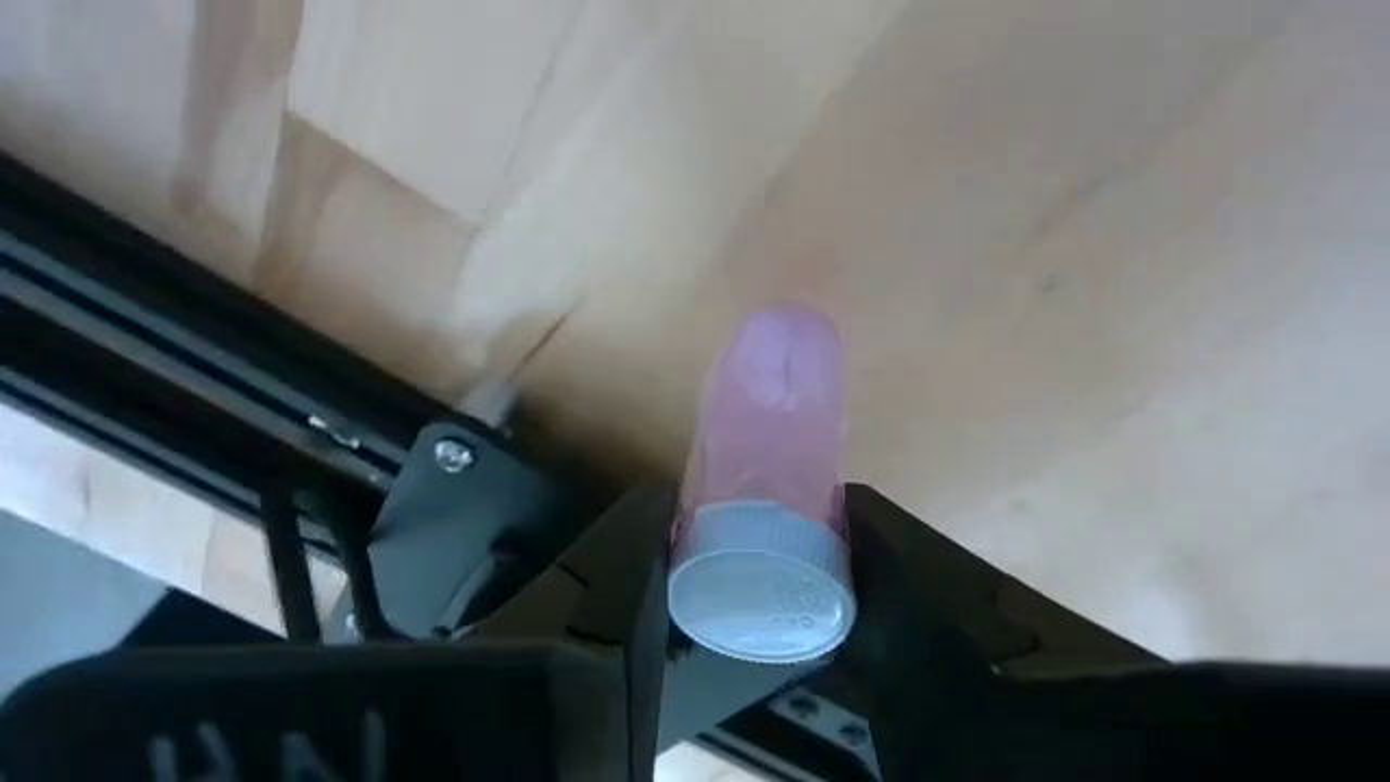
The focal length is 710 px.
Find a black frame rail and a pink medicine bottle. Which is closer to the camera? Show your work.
Black frame rail: at (131, 305), depth ≈ 17.5 cm
Pink medicine bottle: at (761, 489), depth ≈ 9.7 cm
Compare the depths: 9.7 < 17.5
Closer: pink medicine bottle
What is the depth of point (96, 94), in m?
0.16
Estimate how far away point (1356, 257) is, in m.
0.13
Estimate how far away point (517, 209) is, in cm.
15.8
